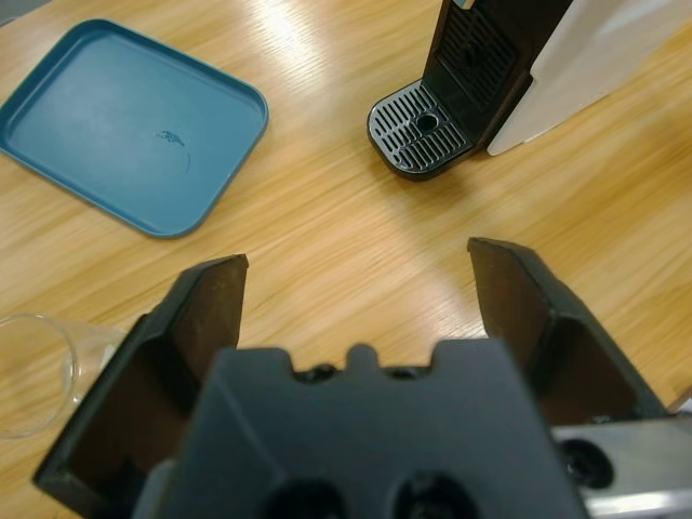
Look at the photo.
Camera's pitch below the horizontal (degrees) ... 75 deg
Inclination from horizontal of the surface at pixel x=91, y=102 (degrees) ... 1 deg
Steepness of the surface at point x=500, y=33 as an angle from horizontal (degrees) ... 87 deg
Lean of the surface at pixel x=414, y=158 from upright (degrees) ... 87 deg
